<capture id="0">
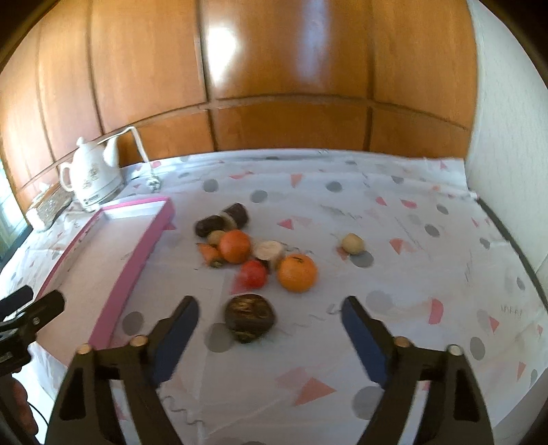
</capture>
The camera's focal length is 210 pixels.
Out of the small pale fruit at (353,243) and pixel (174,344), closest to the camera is pixel (174,344).
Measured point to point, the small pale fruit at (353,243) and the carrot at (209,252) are 17.2 centimeters apart.
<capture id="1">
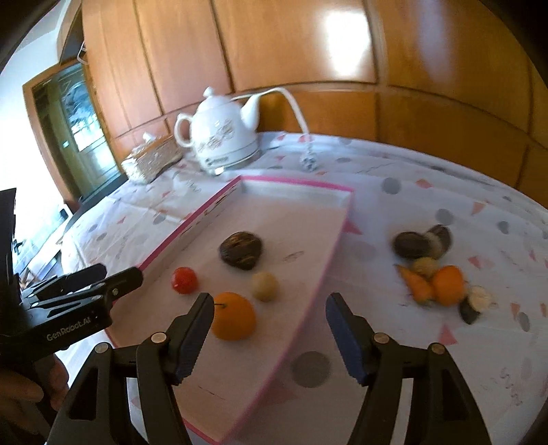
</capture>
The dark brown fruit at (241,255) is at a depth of 20.6 centimeters.
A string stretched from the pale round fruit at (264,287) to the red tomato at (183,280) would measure 8.3 centimeters.
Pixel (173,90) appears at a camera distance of 54.0 centimeters.
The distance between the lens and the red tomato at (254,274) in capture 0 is 21.1 centimeters.
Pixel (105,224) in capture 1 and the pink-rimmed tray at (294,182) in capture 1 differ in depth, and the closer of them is the pink-rimmed tray at (294,182) in capture 1.
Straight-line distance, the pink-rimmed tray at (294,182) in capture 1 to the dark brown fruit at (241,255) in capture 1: 14.4 centimeters.
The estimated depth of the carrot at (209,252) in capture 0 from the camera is 24.0 centimeters.
